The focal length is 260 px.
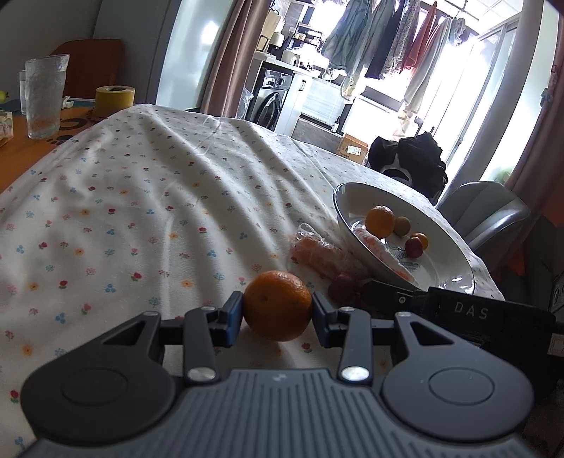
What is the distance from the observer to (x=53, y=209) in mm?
163

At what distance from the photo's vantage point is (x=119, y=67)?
717 millimetres

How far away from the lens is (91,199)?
0.193 meters

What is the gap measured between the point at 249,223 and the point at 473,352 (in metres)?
0.201

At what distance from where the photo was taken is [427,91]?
5.193ft

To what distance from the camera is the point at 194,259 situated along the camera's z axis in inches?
7.38

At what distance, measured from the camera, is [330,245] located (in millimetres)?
222

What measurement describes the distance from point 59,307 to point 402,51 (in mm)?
2227

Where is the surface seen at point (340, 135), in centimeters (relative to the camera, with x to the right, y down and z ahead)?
(66.6, -106.1, 258.9)

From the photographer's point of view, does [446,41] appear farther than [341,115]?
No

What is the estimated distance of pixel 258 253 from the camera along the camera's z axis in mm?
213

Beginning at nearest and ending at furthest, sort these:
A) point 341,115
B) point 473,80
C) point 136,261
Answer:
1. point 136,261
2. point 473,80
3. point 341,115

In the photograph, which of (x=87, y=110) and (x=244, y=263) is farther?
(x=87, y=110)

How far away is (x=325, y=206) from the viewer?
0.320 m

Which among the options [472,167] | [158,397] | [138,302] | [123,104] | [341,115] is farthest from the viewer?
[341,115]

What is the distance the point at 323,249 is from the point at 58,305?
20.6 centimetres

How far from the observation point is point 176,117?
0.432 metres

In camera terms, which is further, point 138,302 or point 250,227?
point 250,227

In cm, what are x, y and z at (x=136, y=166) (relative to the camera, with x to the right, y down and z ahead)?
(-15.9, -7.7, 25.7)

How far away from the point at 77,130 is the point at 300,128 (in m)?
2.631

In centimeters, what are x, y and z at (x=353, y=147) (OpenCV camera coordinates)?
(71.0, -82.6, 230.5)

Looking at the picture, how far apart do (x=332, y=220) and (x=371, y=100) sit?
8.476ft

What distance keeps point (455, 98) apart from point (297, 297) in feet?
7.599
